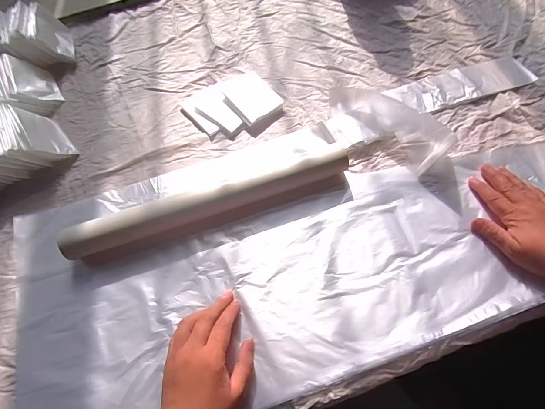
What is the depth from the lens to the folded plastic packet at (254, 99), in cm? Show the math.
Opposite edges: (236, 75), (267, 115)
Physical span parallel to the image plane ≈ 7.9 cm
Apparent span = √((267 - 236)² + (115 - 75)²) = 51 px
Focal length ≈ 320 px
Depth = focal length · physical span / apparent span = 320 · 7.9 / 51 = 49.6 cm
